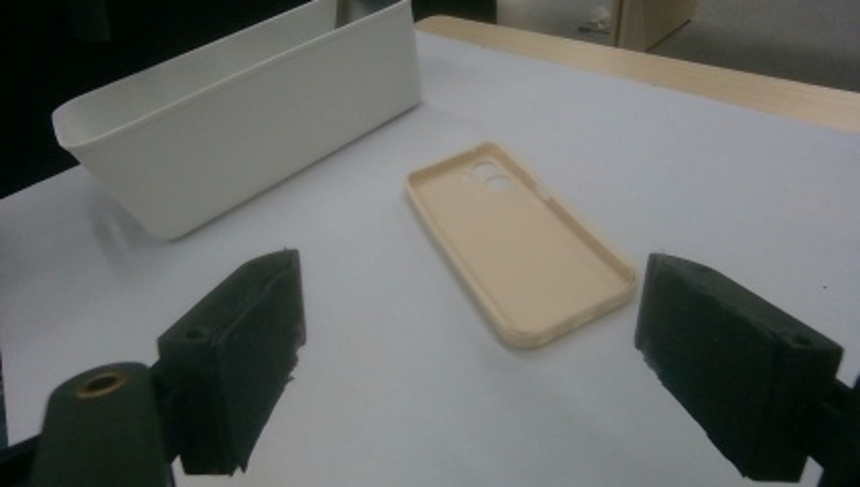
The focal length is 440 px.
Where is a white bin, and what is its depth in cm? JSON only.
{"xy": [203, 126], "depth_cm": 30.1}
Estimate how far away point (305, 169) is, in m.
0.37
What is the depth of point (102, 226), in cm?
36.8
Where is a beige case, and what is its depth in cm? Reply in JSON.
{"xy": [544, 274], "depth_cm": 25.1}
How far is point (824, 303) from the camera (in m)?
0.21
